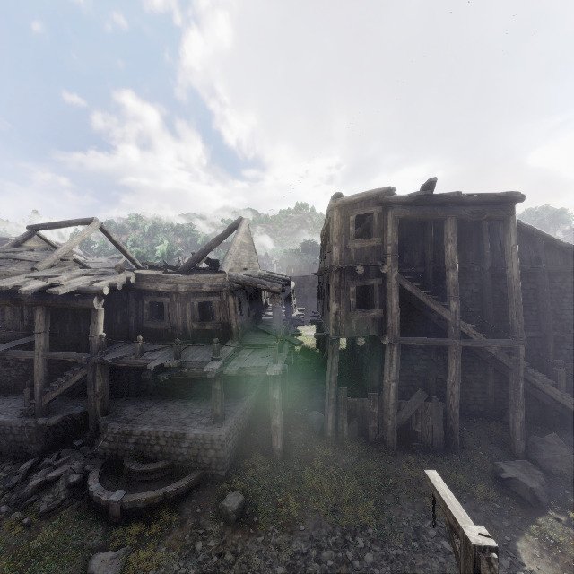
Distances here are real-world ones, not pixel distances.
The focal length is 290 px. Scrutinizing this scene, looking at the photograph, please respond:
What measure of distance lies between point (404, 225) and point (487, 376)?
777 centimetres

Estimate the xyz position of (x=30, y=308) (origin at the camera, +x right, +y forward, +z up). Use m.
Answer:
(-12.34, 13.78, -1.01)

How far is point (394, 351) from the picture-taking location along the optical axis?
1105 centimetres

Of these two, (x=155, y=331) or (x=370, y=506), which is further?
(x=155, y=331)

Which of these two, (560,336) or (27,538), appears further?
(560,336)

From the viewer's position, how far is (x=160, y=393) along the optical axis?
1330 cm

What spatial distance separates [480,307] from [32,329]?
2113 cm

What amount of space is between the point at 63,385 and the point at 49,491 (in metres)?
3.58

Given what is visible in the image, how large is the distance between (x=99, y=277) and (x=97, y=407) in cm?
522

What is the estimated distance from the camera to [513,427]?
428 inches

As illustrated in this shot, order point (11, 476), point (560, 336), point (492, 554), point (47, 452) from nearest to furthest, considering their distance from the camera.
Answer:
point (492, 554) → point (11, 476) → point (47, 452) → point (560, 336)

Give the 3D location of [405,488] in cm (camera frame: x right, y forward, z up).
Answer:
(390, 942, -661)

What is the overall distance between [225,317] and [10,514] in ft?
29.5

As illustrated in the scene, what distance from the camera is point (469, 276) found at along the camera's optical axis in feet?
43.0

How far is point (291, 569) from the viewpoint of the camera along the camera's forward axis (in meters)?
7.24

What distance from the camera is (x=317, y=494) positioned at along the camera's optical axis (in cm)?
921

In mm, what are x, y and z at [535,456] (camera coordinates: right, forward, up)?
(9160, 10562, -6222)

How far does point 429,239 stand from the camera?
42.9 ft

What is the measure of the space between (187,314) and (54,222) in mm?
12584

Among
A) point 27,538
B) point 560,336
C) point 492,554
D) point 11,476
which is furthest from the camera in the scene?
point 560,336

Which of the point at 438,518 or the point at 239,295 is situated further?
the point at 239,295

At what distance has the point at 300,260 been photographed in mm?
68250

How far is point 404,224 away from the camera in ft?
43.6
